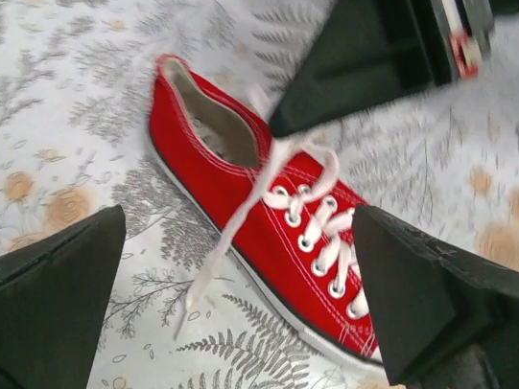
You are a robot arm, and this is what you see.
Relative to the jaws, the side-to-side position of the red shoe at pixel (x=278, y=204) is 22 mm right.
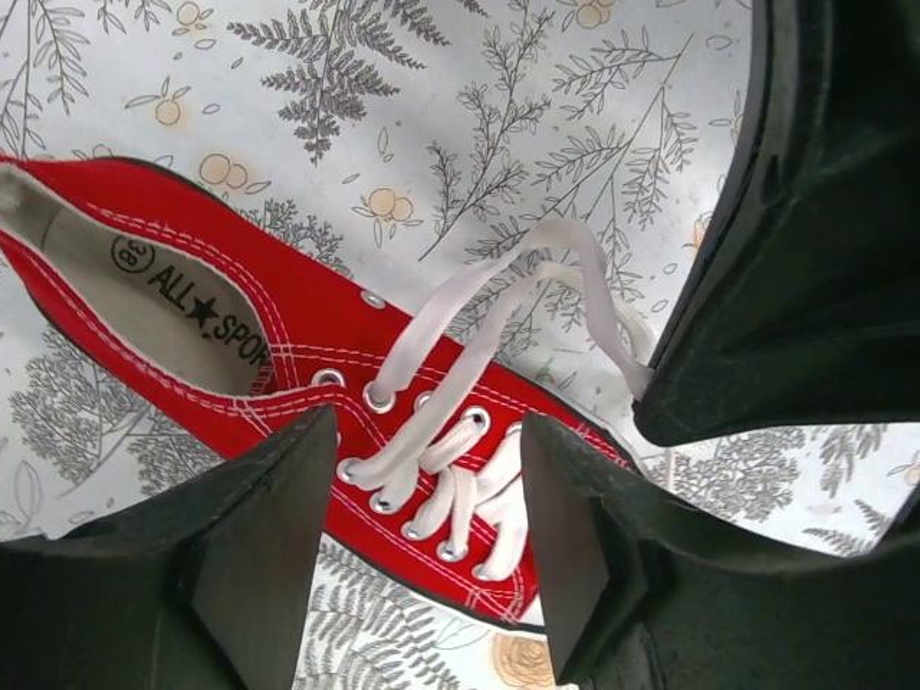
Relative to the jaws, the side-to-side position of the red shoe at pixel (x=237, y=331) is 63 mm left.
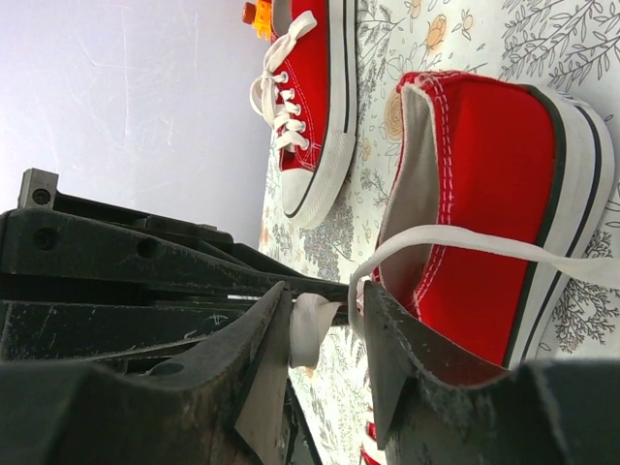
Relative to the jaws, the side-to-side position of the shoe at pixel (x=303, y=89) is 21 mm left.
